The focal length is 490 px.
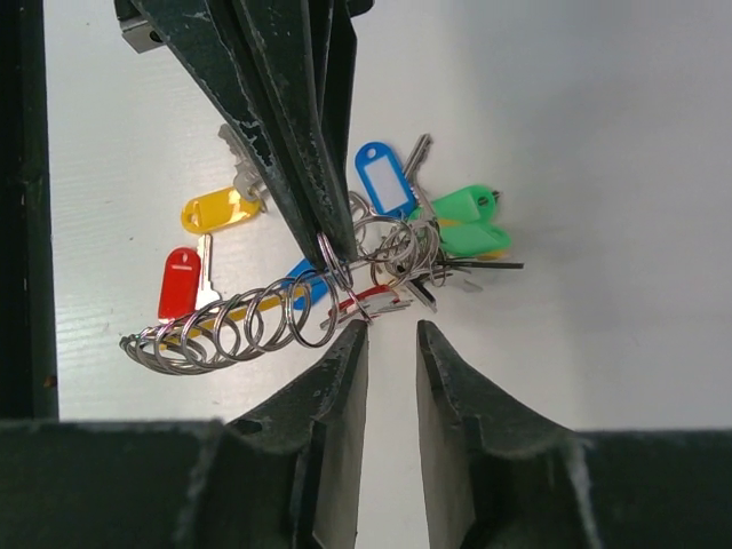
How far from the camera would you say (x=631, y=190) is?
0.249 meters

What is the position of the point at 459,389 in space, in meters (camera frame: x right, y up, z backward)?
(0.018, -0.022, -0.094)

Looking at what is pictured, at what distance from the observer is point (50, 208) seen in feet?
1.103

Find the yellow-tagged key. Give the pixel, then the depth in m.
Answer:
(216,211), 0.290 m

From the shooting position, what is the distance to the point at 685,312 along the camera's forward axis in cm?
23.8

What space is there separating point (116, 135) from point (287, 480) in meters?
0.323

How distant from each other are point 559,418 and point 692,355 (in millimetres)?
73

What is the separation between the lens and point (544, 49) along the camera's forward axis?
26.5cm

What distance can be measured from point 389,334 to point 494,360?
58 mm

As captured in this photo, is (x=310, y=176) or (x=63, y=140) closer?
(x=310, y=176)

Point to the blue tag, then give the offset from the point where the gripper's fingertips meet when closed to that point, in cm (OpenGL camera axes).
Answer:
(376, 178), offset (-0.1, 7.0, -12.3)

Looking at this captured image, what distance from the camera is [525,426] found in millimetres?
76

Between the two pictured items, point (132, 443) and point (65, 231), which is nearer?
point (132, 443)

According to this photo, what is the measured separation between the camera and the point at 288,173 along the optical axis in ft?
0.413

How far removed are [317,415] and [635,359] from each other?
0.709ft

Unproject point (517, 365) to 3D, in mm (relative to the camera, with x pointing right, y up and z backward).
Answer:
(79, -48, -253)

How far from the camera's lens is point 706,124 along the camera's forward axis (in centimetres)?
24.4

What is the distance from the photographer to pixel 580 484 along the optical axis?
0.031 meters
